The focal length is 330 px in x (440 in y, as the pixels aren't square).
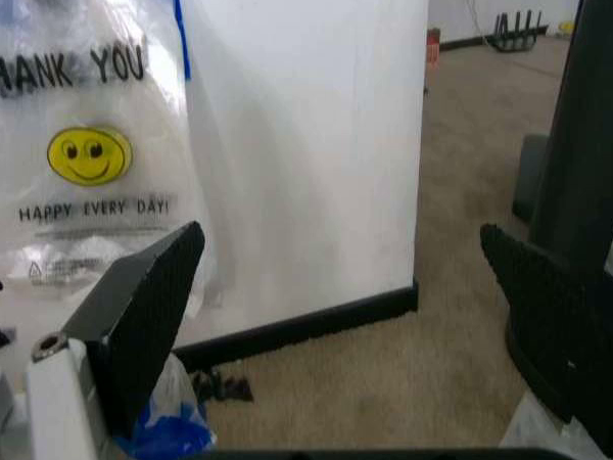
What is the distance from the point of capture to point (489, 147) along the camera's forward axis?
133.6 cm

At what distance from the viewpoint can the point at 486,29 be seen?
2646mm

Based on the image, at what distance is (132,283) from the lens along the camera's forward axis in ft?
0.273

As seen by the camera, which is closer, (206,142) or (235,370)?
(206,142)

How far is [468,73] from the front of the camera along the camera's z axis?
2225mm

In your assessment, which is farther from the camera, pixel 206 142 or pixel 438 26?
pixel 438 26

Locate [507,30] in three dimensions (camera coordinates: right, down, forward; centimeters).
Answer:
(161.7, -120.7, 265.7)

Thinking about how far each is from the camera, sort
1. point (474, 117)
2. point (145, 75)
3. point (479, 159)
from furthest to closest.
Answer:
point (474, 117) → point (479, 159) → point (145, 75)

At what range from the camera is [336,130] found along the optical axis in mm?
553

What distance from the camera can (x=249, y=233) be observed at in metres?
0.589

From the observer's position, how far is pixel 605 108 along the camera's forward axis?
39.7 cm

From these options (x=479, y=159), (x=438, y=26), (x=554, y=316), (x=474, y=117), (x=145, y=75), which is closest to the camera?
(x=554, y=316)

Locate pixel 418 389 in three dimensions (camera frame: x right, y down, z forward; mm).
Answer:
(200, 214, 597)

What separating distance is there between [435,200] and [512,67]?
1.725 m

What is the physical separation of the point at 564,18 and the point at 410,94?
3132mm

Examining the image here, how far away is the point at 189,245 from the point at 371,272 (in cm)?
59.5

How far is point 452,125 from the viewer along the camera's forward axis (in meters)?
1.552

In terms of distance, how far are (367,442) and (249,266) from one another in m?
0.300

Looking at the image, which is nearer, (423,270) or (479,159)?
(423,270)

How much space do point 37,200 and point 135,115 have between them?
0.176 meters

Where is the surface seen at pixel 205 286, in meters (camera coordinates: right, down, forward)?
(-0.136, 0.057, 0.450)

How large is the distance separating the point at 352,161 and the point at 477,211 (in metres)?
0.611

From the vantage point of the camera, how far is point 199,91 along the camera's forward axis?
19.24 inches
